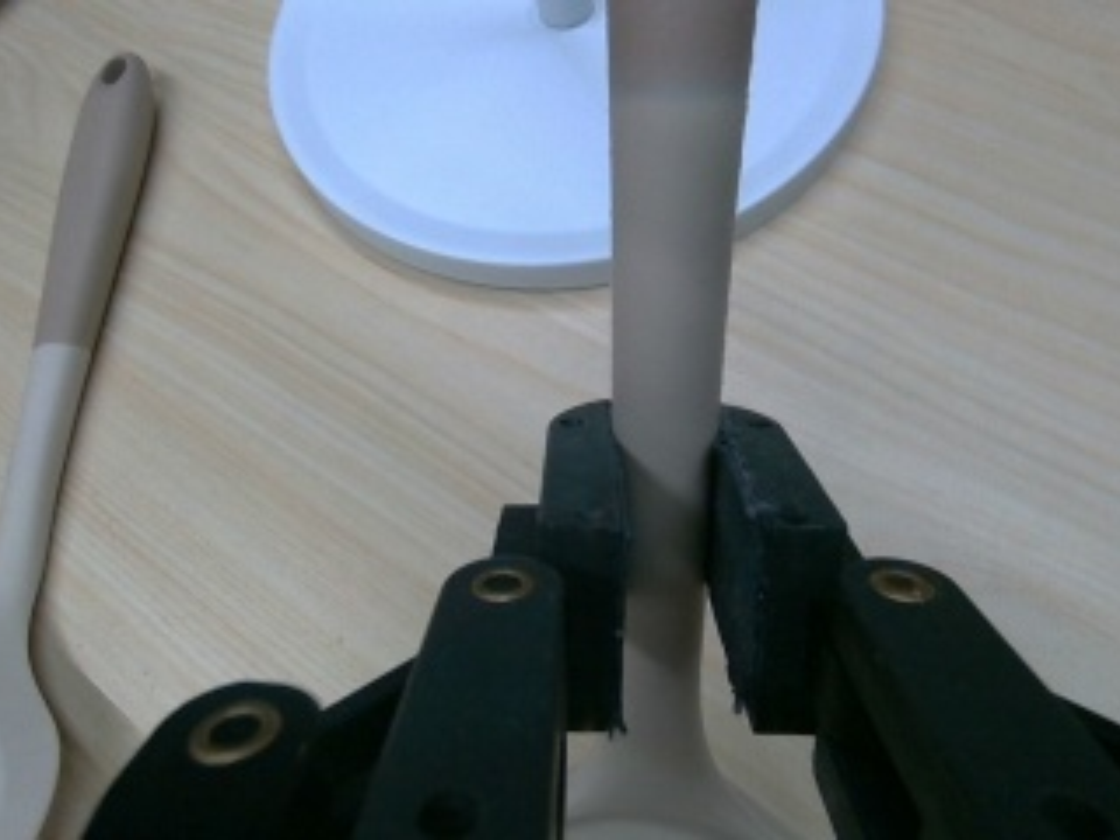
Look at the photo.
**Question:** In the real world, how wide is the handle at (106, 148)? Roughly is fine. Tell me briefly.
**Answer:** Somewhere near 0.02 m.

